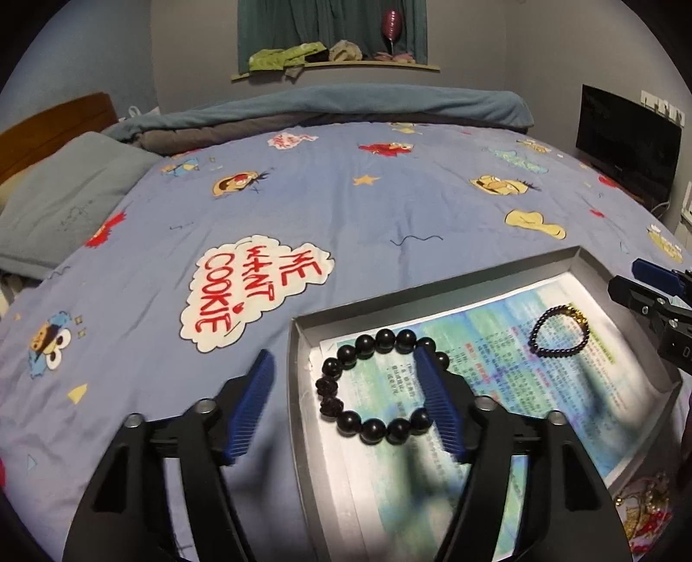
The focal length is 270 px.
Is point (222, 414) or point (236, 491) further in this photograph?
point (236, 491)

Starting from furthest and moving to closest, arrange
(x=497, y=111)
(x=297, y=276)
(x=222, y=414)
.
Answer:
(x=497, y=111) > (x=297, y=276) > (x=222, y=414)

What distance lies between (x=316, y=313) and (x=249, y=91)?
6.944ft

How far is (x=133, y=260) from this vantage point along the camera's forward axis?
0.285 meters

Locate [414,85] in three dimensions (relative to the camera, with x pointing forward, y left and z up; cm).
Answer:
(82.7, -27.4, 80.6)

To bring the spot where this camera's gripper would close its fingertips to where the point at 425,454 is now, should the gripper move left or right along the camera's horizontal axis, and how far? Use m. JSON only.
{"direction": "right", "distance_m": 0.047}

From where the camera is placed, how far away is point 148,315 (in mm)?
215

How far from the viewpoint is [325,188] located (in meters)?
0.399

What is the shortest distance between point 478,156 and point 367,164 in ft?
0.921

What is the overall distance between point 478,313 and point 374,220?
170mm

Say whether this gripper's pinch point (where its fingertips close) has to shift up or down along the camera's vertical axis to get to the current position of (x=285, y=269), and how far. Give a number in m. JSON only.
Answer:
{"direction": "up", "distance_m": 0.050}

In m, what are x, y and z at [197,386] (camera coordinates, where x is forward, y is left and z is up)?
(0.165, 0.110, -0.075)

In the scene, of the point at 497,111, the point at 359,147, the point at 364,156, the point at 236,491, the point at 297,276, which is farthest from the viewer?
the point at 497,111

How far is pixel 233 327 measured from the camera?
0.672 ft

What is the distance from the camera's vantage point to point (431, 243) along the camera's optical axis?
0.888 ft

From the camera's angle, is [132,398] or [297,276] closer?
[132,398]

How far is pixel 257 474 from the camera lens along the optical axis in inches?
4.86

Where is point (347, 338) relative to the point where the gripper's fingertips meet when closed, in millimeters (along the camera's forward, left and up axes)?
(59, -2, -3)

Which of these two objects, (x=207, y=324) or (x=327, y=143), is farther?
(x=327, y=143)

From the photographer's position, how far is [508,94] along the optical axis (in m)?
0.769

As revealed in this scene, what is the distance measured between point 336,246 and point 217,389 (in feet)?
0.595

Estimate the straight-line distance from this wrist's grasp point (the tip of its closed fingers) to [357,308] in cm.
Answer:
5.5

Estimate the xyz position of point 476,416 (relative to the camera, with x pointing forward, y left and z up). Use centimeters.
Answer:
(6.8, -4.1, -4.1)

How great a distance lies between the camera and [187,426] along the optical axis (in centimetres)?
6.1

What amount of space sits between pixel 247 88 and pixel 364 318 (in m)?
2.129

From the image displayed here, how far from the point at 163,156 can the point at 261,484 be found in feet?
3.572

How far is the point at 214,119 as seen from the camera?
74.3 cm
